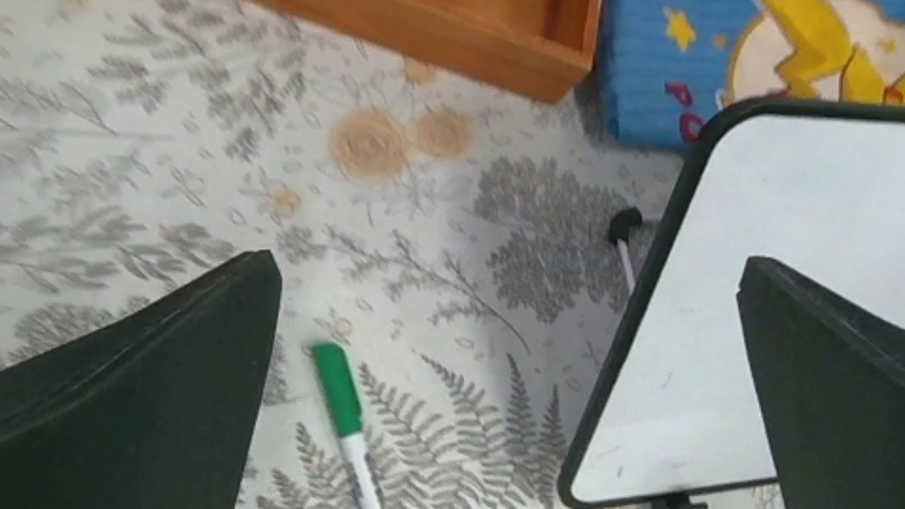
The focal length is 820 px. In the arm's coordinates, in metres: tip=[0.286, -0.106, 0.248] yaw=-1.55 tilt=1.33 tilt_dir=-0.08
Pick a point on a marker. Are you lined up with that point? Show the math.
Marker: at (353, 466)
Going straight down, the gripper lands at: (320, 432)
Offset right in the picture ≈ 0.015 m
Offset up in the picture ≈ -0.014 m
Picture right, in the arm's axes = (cos(yaw), sin(yaw)) = (cos(-1.55), sin(-1.55)) = (0.021, -1.000)
Picture up, in the arm's axes = (-sin(yaw), cos(yaw)) = (1.000, 0.021)
Move = offset right * picture right + offset up * picture up = 0.015 * (0.021, -1.000) + (-0.014) * (1.000, 0.021) = (-0.014, -0.015) m
Goal = tip + move = (0.286, -0.106) + (-0.014, -0.015) = (0.272, -0.121) m
Length of the move = sqrt((-0.014)^2 + (-0.015)^2) = 0.021 m
Lined up (within 0.02 m)? 0.021 >= 0.02, so no
